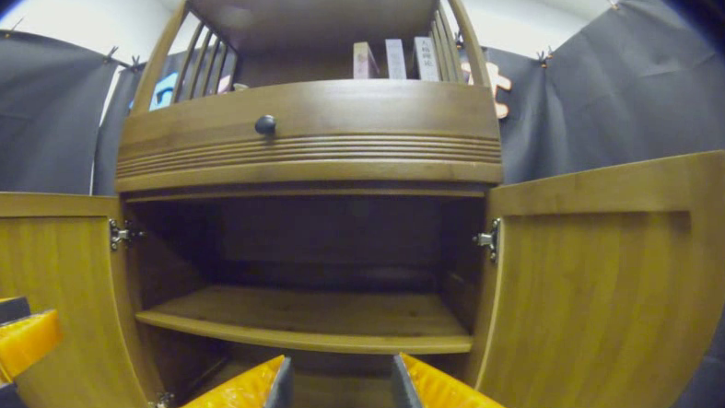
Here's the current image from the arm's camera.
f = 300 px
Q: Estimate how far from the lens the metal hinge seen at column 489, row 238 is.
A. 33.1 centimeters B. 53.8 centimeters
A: A
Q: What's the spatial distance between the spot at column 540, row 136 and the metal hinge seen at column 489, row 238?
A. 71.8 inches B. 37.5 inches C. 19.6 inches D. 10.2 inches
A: B
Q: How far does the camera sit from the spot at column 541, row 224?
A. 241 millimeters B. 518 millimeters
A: A
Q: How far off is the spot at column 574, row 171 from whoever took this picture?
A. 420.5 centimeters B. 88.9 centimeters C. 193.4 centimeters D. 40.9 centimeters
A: B
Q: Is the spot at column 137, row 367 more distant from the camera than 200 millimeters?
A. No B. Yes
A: B
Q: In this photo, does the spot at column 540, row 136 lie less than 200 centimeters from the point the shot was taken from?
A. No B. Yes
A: B
